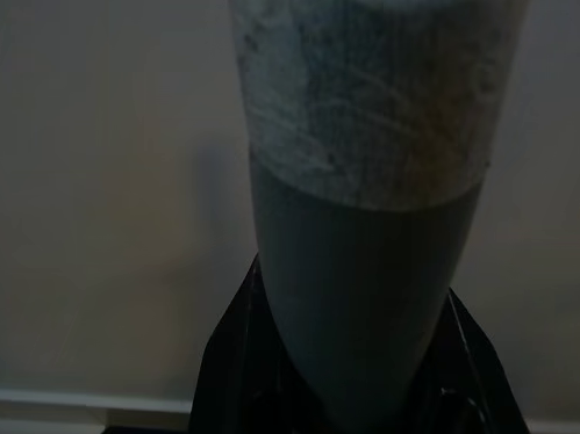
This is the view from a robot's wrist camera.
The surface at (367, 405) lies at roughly 6.7cm from the camera.
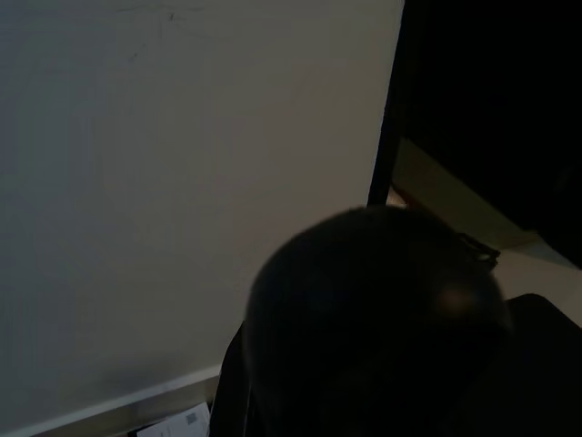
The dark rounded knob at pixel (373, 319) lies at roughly 7.1cm from the camera.
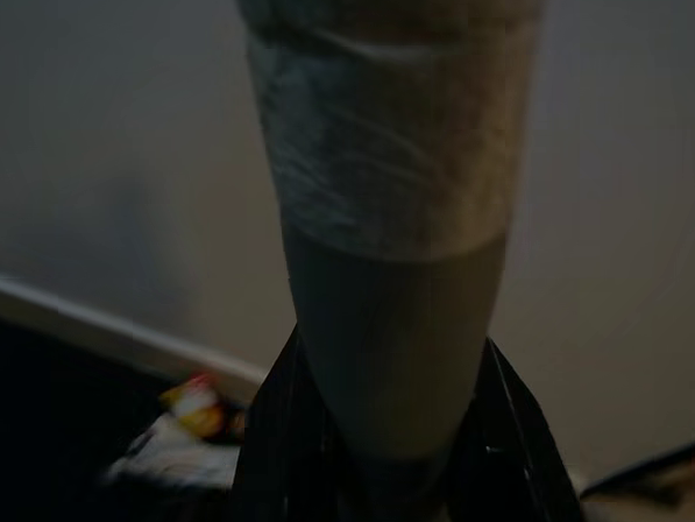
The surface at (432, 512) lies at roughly 7.8cm from the camera.
